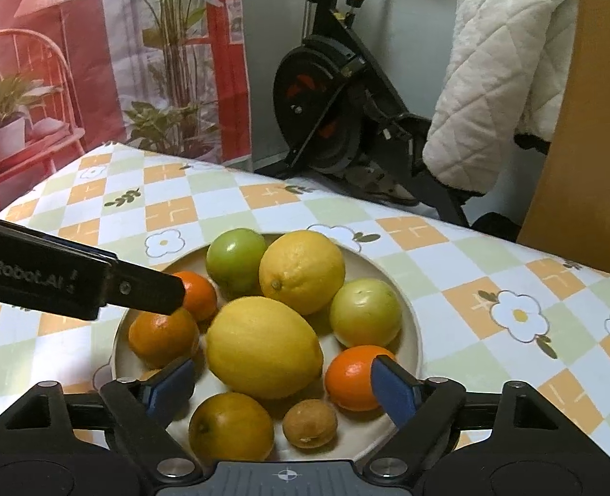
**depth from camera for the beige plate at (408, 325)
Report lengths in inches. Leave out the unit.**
8.8

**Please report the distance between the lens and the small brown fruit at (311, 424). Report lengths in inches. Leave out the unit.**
6.6

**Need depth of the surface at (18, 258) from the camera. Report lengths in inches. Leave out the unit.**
2.8

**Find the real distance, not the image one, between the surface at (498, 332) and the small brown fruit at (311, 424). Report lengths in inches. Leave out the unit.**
6.6

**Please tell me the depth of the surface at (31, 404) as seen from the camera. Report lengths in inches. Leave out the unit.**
2.4

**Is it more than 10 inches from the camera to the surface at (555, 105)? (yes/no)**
yes

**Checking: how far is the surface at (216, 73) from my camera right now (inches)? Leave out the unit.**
37.0

